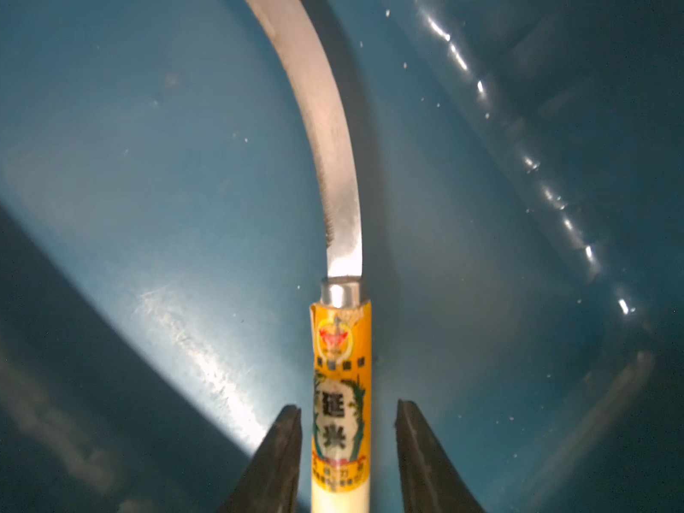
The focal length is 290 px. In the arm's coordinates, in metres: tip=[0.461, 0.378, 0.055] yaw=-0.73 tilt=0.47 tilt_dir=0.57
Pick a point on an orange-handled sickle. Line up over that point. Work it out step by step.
Orange-handled sickle: pixel (342, 314)
Spot straight below the gripper: (347, 408)
Offset right in the image ~ -0.003 m
Offset up in the image ~ 0.031 m
Image right, in the arm's axes = (cos(yaw), sin(yaw)) = (cos(-0.73), sin(-0.73)) = (0.745, -0.667)
Image up, in the arm's axes = (-sin(yaw), cos(yaw)) = (0.667, 0.745)
Move = offset right * image right + offset up * image up = -0.003 * (0.745, -0.667) + 0.031 * (0.667, 0.745) = (0.018, 0.025) m
Target = tip + move = (0.461, 0.378) + (0.018, 0.025) = (0.479, 0.403) m
Length of the move = sqrt(0.018**2 + 0.025**2) = 0.031 m
Already lined up (within 0.02 m)? 0.031 >= 0.02, so no
